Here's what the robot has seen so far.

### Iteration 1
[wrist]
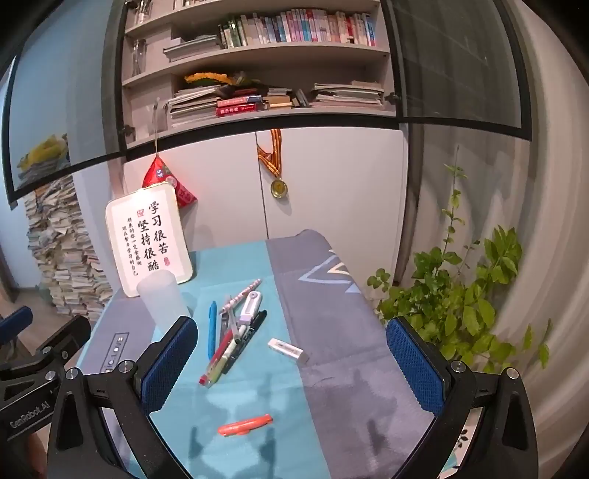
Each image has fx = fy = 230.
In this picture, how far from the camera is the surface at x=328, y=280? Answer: 45.9 cm
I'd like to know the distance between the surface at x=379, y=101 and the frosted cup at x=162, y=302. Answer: 96.0 cm
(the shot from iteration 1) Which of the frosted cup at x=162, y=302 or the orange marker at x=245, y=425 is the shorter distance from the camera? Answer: the orange marker
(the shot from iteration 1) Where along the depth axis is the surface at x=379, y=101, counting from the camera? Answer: 70.9 cm

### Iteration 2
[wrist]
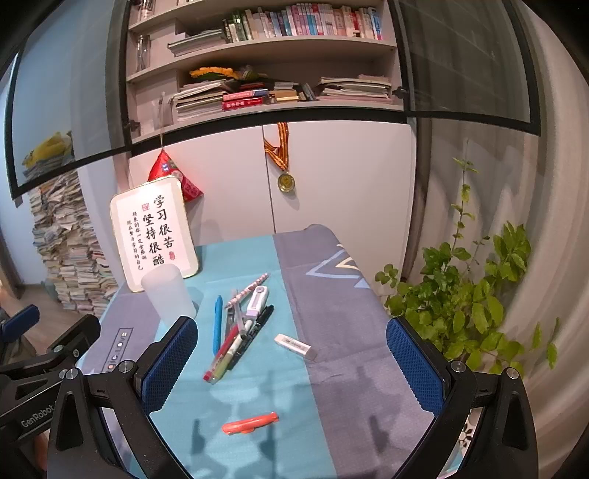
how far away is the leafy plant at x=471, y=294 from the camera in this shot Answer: 45.7 cm
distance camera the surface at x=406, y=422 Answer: 18.3 cm
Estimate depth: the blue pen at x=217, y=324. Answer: 35.1 cm
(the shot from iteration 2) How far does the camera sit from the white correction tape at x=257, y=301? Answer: 38.3 cm

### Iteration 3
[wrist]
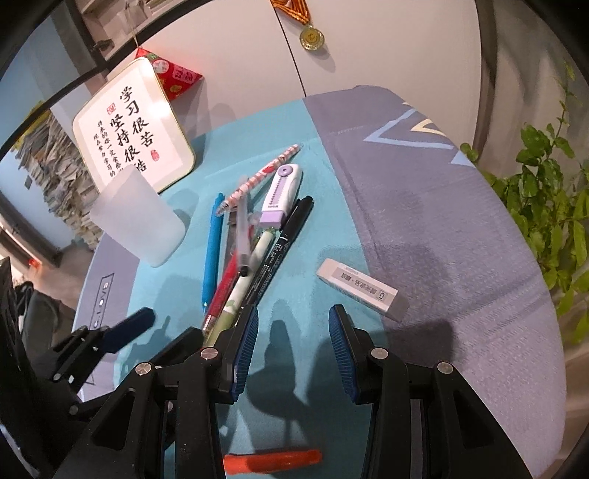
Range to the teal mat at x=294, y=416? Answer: 11.1 cm
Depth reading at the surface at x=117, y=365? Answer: 16.3 cm
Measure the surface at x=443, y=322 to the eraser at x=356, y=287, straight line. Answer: 6.3 cm
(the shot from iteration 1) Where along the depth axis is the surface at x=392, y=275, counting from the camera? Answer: 96.5 cm
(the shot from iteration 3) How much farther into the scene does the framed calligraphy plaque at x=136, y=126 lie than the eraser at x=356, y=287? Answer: 11.6 cm
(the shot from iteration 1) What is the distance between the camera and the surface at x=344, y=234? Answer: 84.3 cm
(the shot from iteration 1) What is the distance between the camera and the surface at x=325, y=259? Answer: 53.3 cm
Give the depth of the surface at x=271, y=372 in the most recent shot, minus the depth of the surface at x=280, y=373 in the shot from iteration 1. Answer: -15.0 cm
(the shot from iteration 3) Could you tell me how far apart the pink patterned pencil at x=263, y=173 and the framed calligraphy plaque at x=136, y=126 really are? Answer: 25.1 cm
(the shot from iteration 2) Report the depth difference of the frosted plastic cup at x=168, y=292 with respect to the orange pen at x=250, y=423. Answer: 11.3 cm
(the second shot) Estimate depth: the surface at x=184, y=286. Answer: 35.2 cm
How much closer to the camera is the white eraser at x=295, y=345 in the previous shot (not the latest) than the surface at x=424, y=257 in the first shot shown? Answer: 17.3 cm
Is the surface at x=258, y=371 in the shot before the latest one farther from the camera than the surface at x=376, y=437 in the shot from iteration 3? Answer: yes
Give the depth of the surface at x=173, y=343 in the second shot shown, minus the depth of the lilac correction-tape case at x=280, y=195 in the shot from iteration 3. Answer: -11.9 cm
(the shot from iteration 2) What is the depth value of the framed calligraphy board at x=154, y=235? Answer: 45.1 cm
